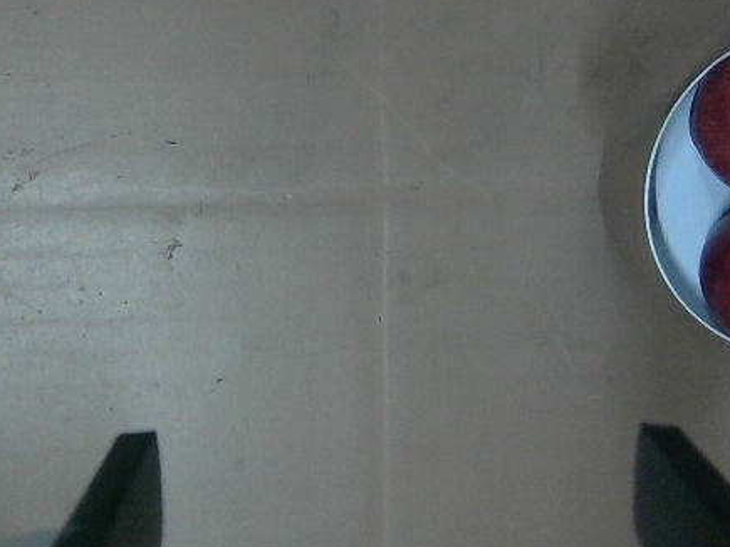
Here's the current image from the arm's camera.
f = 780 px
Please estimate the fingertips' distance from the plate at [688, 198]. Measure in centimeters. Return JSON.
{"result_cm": 33.0}
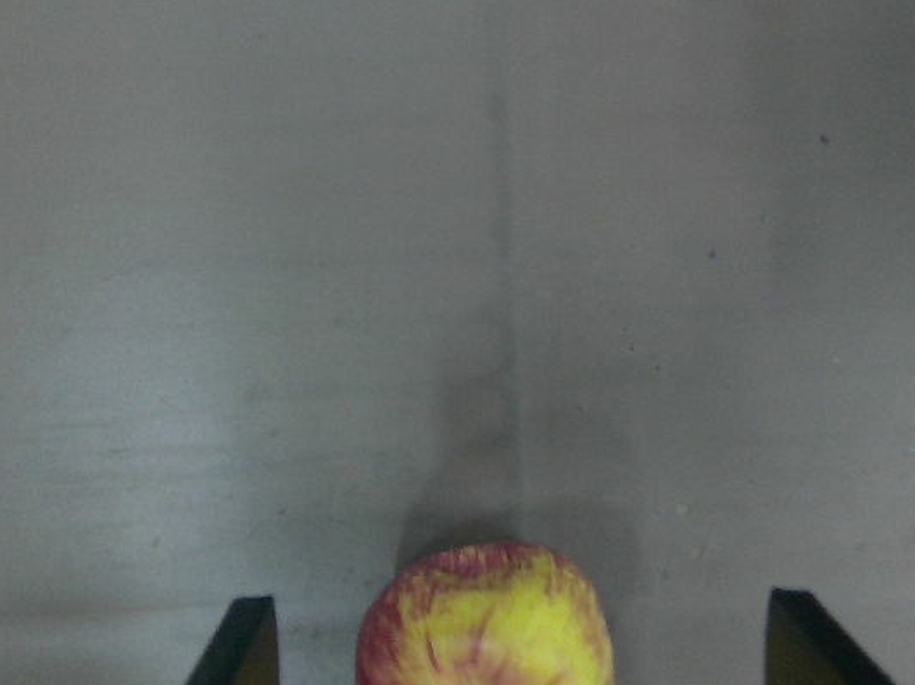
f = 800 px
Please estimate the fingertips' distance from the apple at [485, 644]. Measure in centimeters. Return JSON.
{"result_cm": 2.8}
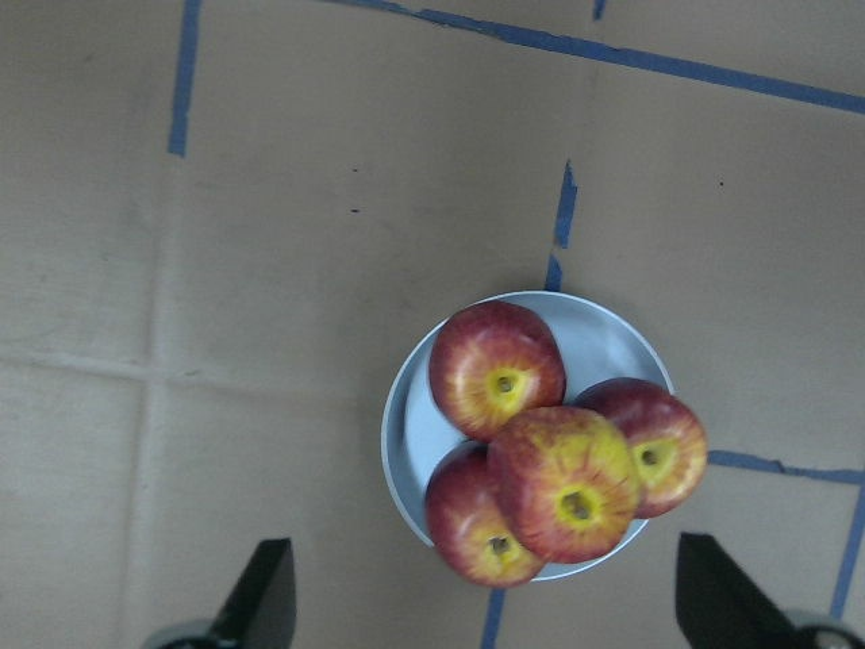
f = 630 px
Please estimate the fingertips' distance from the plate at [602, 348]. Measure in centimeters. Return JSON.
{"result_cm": 25.3}
